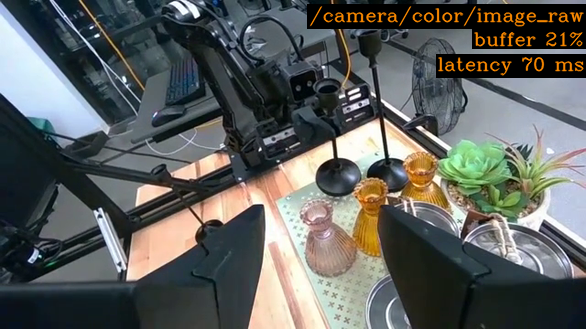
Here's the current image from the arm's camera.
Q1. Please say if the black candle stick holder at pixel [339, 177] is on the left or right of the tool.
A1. right

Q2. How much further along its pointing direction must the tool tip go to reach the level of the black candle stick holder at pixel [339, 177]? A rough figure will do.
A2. 0.32 meters

